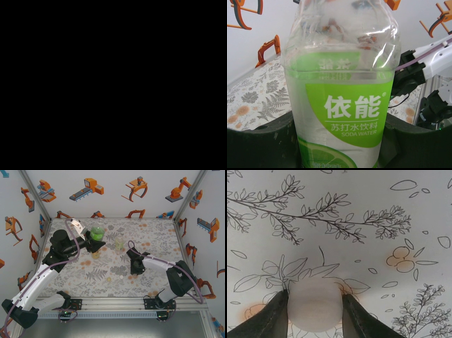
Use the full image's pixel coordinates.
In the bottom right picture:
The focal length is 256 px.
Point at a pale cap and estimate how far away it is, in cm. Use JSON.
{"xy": [316, 304], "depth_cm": 14.0}
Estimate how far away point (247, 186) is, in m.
0.113
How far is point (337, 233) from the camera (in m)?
0.127
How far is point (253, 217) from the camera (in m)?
0.122
